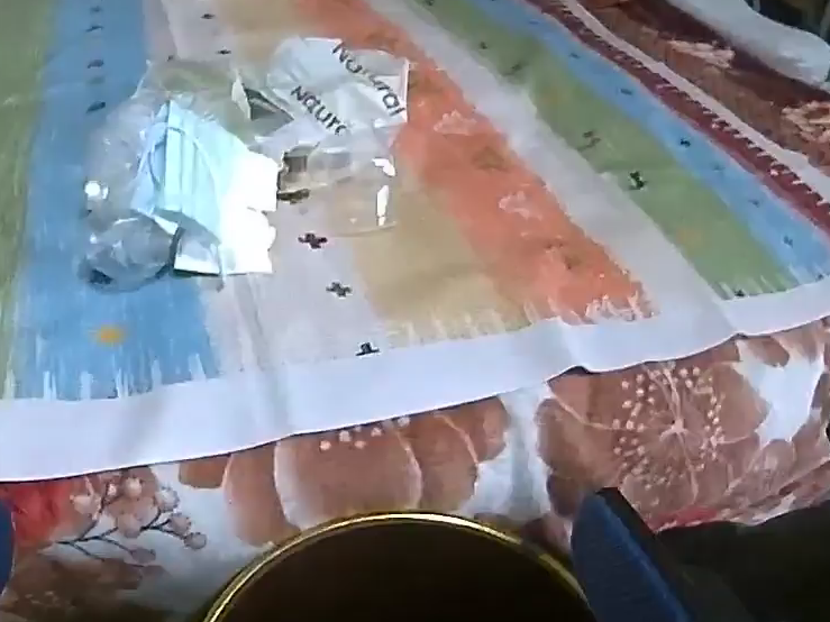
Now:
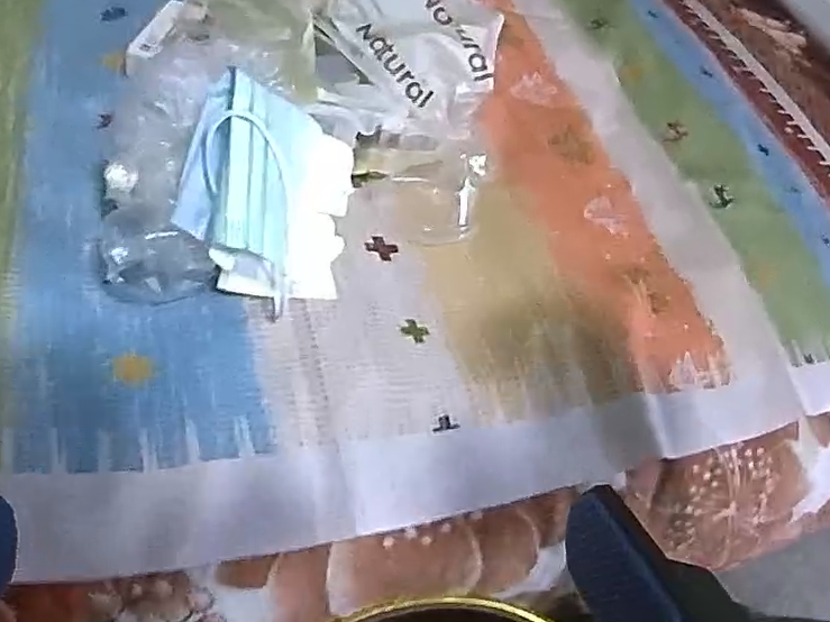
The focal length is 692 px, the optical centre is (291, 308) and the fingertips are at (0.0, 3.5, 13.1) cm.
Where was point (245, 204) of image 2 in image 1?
[179, 182]
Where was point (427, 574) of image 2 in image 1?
[367, 478]
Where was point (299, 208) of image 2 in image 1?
[228, 197]
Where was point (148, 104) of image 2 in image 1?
[113, 138]
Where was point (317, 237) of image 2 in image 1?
[249, 224]
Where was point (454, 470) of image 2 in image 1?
[378, 384]
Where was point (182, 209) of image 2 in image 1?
[137, 199]
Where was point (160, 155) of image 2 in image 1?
[123, 174]
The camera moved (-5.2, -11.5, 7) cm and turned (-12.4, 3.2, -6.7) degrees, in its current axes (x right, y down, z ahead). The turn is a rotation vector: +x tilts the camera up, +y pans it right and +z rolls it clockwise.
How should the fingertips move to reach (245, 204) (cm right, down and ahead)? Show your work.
Same point in image 1: (179, 182)
Lens distortion: small
Corrected for the turn = (179, 182) rotated by (12.4, -3.2, 6.7) degrees = (156, 0)
Disparity in y = 0 - 204 = -204 px
Pixels from centre = 0 - 308 = -308 px
Depth = (focal length * move down - pixels from centre * move ahead) / disparity = (692 * (-11.5) - (-308) * 7) / (-204) = (-7958 - (-2156)) / (-204) = -5802 / (-204) = 28.4 cm
Right of the camera = (x - centre x) * depth / focal length = (245 - 291) * 28.4 / 692 = -1.9 cm
Down from the camera = (y - centre y) * depth / focal length = (204 - 308) * 28.4 / 692 = -4.3 cm
From the fingertips = (right, down, depth) - fingertips = (-1.9, -4.3, 28.4) - (0.0, 3.5, 13.1) = (-1.9, -7.8, 15.3) cm
Between the fingers? no
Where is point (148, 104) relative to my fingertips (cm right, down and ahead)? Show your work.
Same point in image 1: (113, 138)
Lens distortion: small
Corrected for the turn = (113, 138) rotated by (12.4, -3.2, 6.7) degrees = (86, -62)
Disparity in y = -62 - 104 = -166 px
Pixels from centre = -62 - 308 = -370 px
Depth = (focal length * move down - pixels from centre * move ahead) / disparity = (692 * (-11.5) - (-370) * 7) / (-166) = (-7958 - (-2590)) / (-166) = -5368 / (-166) = 32.3 cm
Right of the camera ≈ -7.0 cm
Down from the camera ≈ -10.0 cm
From the fingertips = (right, down, depth) - fingertips = (-7.0, -10.0, 32.3) - (0.0, 3.5, 13.1) = (-7.0, -13.5, 19.2) cm
Between the fingers? no
